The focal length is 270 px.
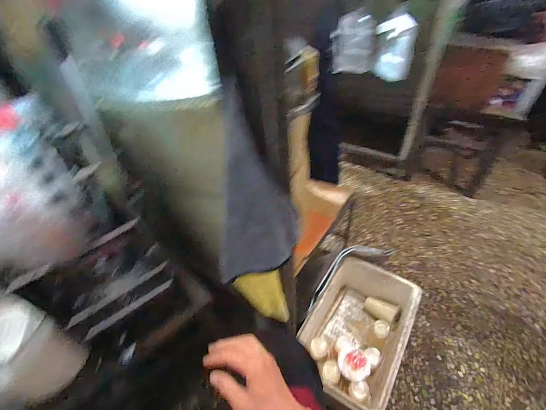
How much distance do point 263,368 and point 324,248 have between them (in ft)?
2.942

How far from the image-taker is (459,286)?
1.062 metres

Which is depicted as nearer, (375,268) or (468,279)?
(375,268)

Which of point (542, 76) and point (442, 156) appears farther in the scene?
point (442, 156)

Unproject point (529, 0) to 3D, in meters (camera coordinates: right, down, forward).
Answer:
(1.162, -0.920, 1.195)

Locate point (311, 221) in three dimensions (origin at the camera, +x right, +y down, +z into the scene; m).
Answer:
(0.148, 0.065, 1.005)

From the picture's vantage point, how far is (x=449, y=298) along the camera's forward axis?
104.1 cm

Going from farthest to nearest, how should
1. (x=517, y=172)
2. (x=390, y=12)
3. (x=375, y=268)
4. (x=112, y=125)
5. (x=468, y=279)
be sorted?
1. (x=517, y=172)
2. (x=390, y=12)
3. (x=468, y=279)
4. (x=375, y=268)
5. (x=112, y=125)

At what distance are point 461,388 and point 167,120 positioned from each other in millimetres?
1192

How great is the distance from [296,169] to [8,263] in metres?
0.616

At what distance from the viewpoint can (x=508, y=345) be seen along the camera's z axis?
35.61 inches

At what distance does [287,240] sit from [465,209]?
1458 mm

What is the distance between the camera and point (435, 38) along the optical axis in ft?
3.735

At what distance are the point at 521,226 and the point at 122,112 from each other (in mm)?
1725

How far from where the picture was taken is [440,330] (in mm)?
960

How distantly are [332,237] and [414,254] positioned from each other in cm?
38.1

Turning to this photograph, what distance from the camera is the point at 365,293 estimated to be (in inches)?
38.76

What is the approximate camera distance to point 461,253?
3.835 ft

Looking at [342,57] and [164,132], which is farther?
[342,57]

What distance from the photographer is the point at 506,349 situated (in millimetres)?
898

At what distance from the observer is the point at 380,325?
0.870 meters

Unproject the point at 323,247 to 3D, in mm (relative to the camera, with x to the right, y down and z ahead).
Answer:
(240, 204, 1244)

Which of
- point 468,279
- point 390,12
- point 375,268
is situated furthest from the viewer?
point 390,12
